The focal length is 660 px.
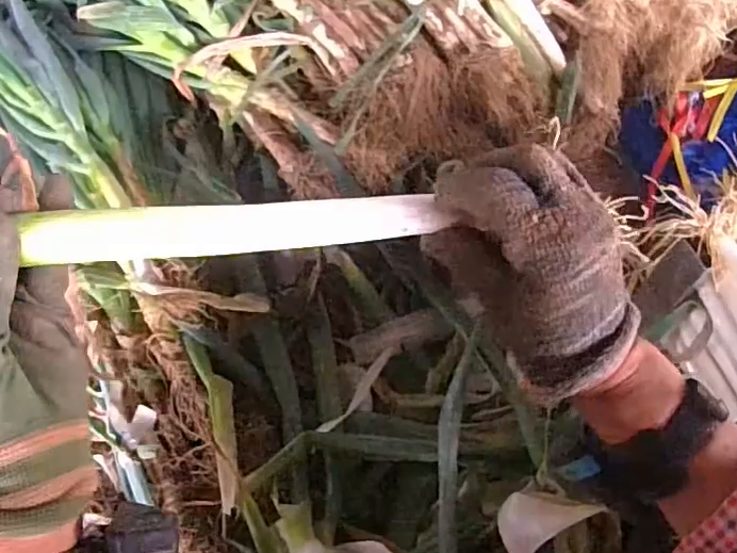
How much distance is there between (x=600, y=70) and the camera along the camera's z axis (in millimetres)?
881

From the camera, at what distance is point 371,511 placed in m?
0.662

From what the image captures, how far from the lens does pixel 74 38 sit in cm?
92.6

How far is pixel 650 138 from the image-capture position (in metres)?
0.920

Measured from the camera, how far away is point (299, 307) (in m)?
0.768

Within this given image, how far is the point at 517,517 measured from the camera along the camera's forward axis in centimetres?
58.1
